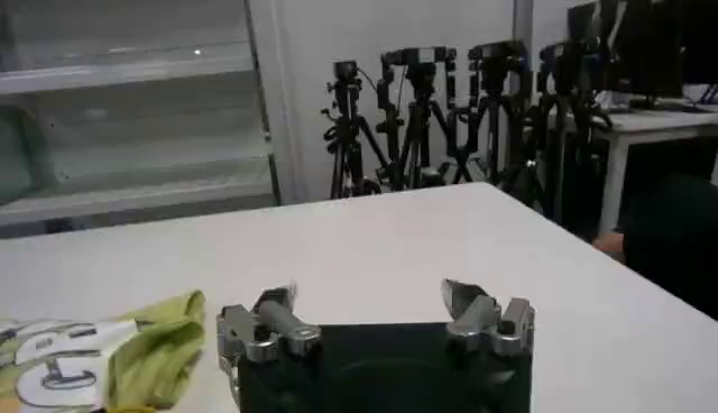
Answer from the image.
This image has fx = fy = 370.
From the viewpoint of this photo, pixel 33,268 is 22 inches away.
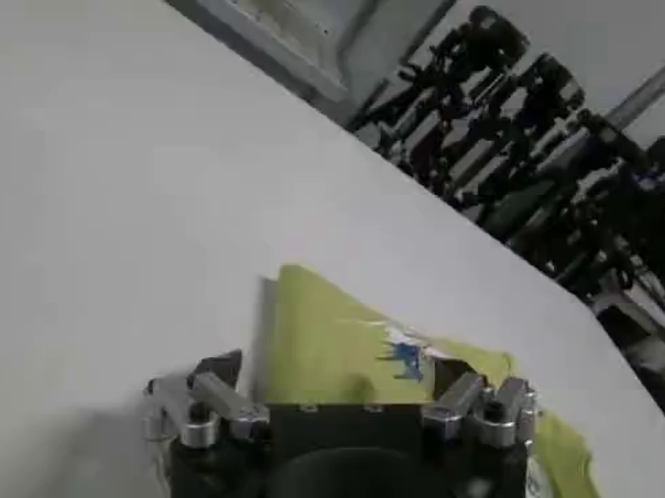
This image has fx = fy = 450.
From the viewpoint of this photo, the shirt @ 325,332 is 10 inches away.
